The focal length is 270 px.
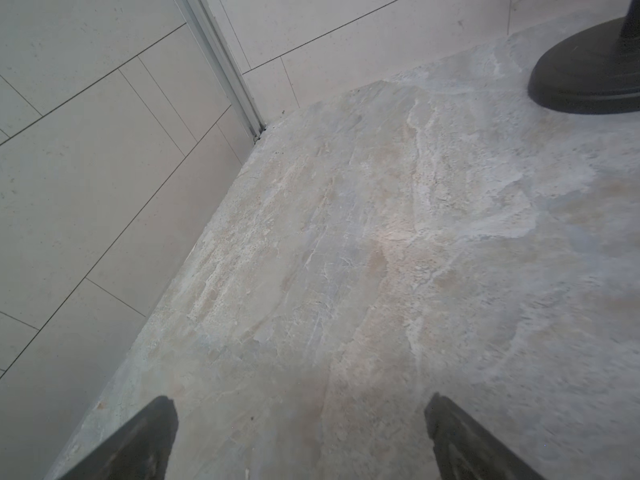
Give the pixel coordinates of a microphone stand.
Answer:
(616, 70)

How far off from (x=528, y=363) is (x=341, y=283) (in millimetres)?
112

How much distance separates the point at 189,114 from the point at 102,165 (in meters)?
0.155

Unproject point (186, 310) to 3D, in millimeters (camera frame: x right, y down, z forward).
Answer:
(-128, 63, 246)

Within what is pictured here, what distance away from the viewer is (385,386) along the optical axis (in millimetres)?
146

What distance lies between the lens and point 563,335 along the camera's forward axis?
5.30 inches

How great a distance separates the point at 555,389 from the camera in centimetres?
12.2

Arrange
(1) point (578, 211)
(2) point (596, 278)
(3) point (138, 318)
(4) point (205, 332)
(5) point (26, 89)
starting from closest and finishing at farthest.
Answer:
(2) point (596, 278) → (1) point (578, 211) → (4) point (205, 332) → (5) point (26, 89) → (3) point (138, 318)

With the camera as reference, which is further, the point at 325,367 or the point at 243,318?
the point at 243,318

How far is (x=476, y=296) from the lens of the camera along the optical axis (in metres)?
0.160

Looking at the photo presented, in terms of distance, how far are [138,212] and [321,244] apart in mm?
252

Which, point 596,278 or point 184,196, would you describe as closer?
point 596,278

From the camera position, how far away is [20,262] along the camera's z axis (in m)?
0.231

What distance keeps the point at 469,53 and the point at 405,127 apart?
0.155m

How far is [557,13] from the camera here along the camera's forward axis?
33.9cm

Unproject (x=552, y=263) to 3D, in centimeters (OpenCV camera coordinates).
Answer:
(12.9, 1.3, 15.8)

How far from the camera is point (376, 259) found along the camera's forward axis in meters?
0.204

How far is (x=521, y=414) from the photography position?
0.121 m
